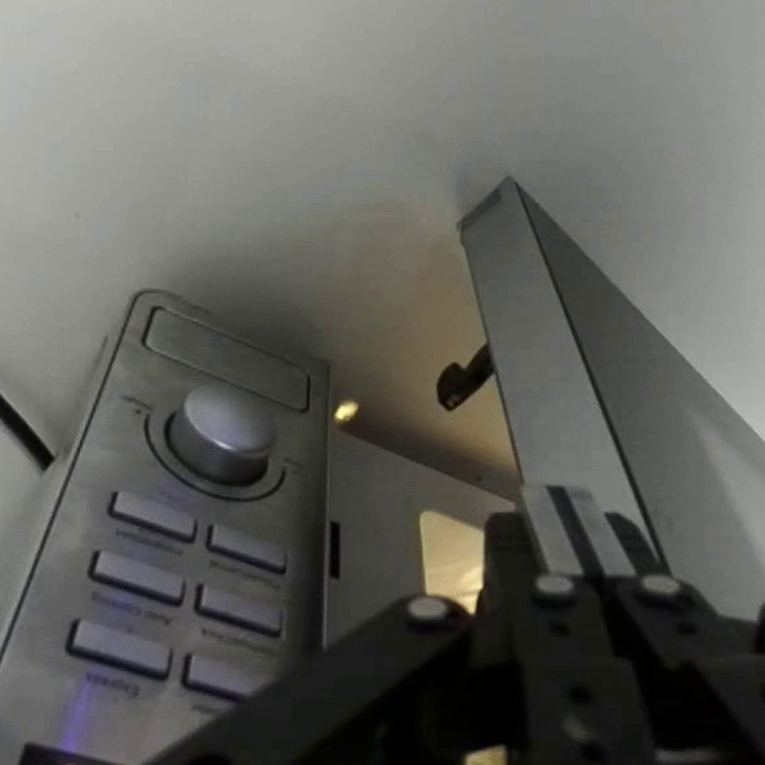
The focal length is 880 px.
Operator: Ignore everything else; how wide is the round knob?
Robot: Approx. 30 mm.
